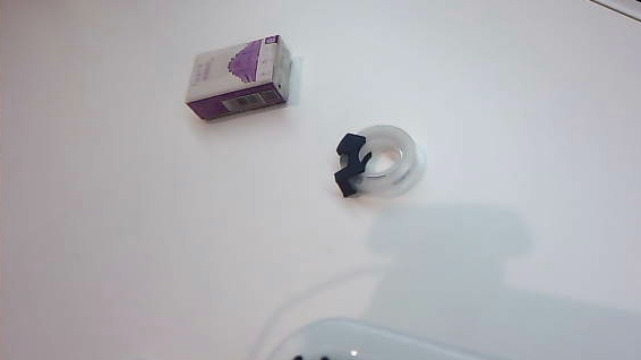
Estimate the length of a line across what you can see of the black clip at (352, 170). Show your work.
True size: about 4.0 cm
Endpoints: (350, 195), (355, 134)
Apparent size = sqrt((355 - 350)^2 + (195 - 134)^2) = 61 px
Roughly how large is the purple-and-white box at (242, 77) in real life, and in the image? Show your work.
True size: about 8.2 cm
Endpoints: (188, 91), (290, 66)
Apparent size = sqrt((290 - 188)^2 + (91 - 66)^2) = 105 px
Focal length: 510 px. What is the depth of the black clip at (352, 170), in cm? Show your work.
Depth = focal length * true size / apparent size = 510 * 4.0 / 61 = 33.4 cm
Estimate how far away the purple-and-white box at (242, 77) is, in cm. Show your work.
Depth = focal length * true size / apparent size = 510 * 8.2 / 105 = 39.8 cm
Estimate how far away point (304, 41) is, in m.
0.44
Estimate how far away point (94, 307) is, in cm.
34.5
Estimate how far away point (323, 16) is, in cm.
45.3
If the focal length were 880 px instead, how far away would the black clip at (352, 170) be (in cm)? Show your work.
Depth = focal length * true size / apparent size = 880 * 4.0 / 61 = 57.7 cm
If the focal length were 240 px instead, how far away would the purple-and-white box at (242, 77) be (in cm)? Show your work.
Depth = focal length * true size / apparent size = 240 * 8.2 / 105 = 18.7 cm
